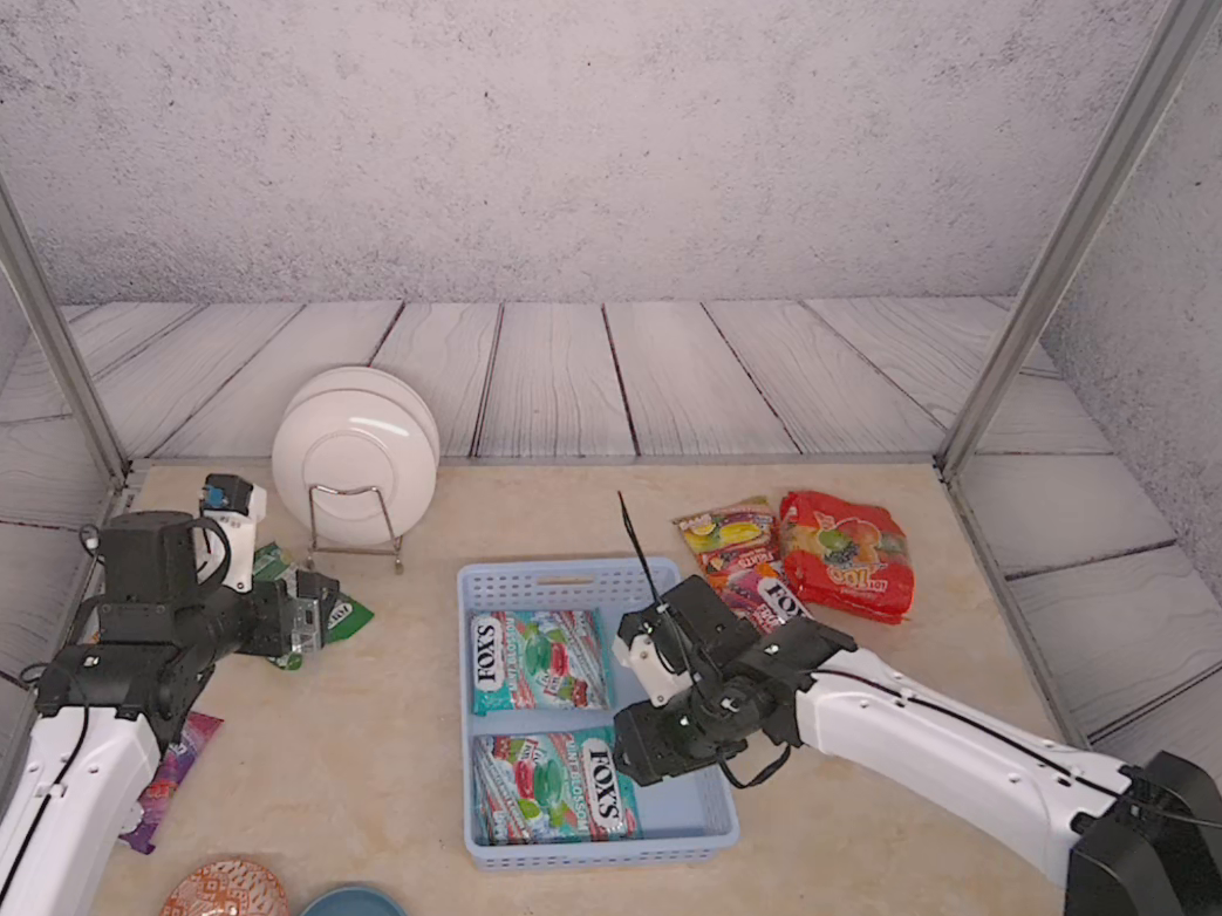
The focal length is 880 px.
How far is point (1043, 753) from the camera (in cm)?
49.2
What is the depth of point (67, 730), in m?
0.518
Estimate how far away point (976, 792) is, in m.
0.498
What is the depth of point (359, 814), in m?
0.908
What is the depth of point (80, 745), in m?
0.508
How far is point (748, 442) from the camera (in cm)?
125.2
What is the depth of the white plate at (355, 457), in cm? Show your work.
Actual span ≈ 21.9 cm
Edge pixels: (355, 367), (355, 547)
Span in pixels = 547 − 367 = 180 px
Depth = focal length × actual span / span in pixels = 880 × 21.9 / 180 = 107.1 cm
